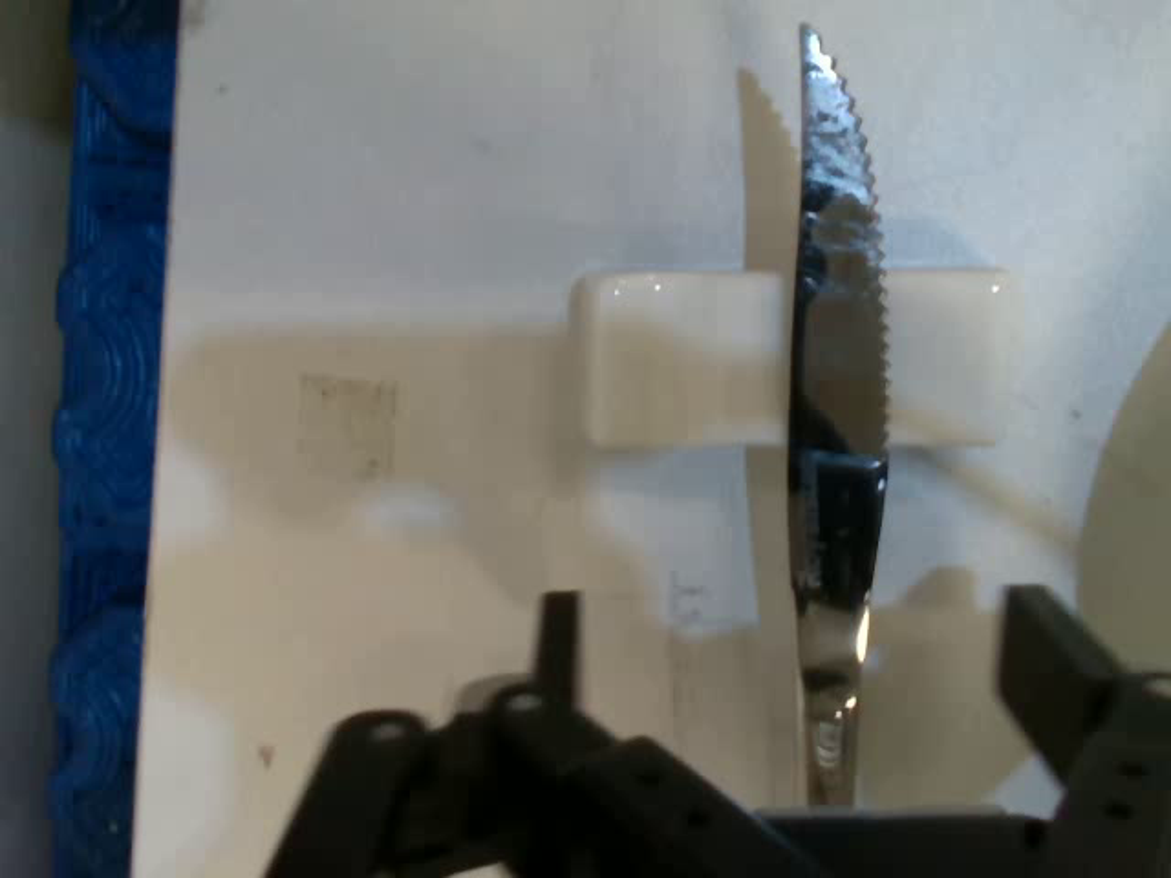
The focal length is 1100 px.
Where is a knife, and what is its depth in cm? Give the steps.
Position in the image: (838, 300)
Opposite edges: (791, 415), (886, 415)
Apparent size = 886 - 791 = 95 px
Real size ≈ 1.7 cm
Depth = focal length * real size / apparent size = 1100 * 1.7 / 95 = 19.7 cm
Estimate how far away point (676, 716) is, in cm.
22.5
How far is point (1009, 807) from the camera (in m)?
0.223
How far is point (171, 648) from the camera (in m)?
0.231
